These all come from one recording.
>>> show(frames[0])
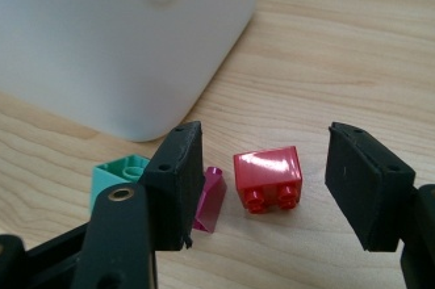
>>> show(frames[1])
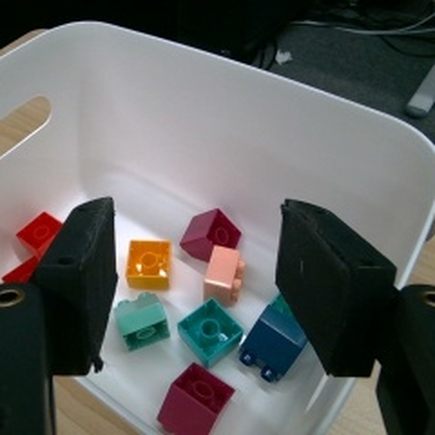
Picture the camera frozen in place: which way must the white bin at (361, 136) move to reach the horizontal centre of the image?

left

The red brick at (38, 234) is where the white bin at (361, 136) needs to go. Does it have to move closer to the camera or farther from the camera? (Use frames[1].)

farther

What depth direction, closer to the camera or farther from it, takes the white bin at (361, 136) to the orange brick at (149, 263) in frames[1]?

farther

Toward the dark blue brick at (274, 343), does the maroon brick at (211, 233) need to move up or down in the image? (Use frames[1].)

down

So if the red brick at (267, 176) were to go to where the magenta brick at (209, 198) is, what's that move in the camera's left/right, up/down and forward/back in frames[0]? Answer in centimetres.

2.7 cm to the left, 1.2 cm down and 0.8 cm forward

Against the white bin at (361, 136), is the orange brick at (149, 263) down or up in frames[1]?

down

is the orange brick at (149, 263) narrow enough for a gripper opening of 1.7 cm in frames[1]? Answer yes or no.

no

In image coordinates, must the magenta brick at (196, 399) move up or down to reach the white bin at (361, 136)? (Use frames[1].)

up

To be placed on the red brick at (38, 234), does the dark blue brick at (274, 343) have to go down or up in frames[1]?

up

